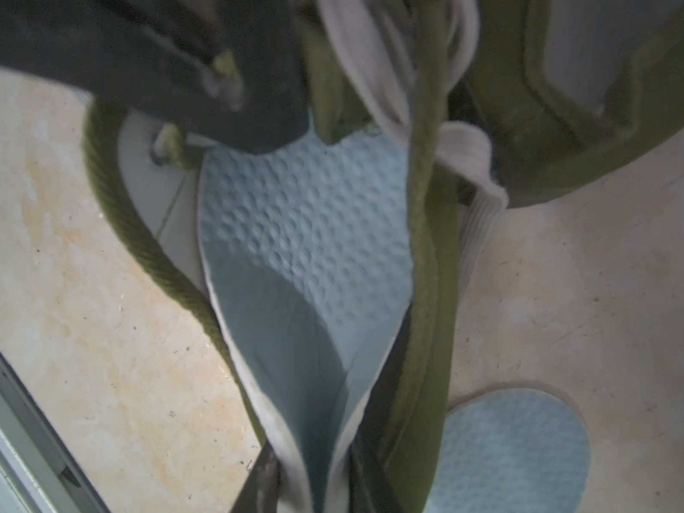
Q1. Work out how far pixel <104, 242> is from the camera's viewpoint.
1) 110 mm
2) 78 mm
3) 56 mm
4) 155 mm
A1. 4) 155 mm

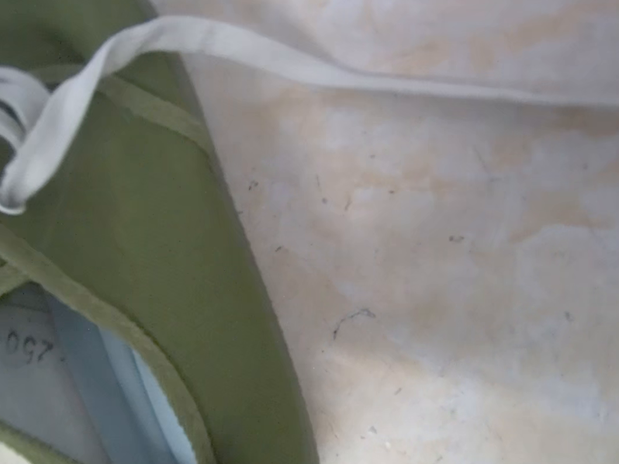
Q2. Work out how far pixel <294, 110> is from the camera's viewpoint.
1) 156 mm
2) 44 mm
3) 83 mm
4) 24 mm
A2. 1) 156 mm

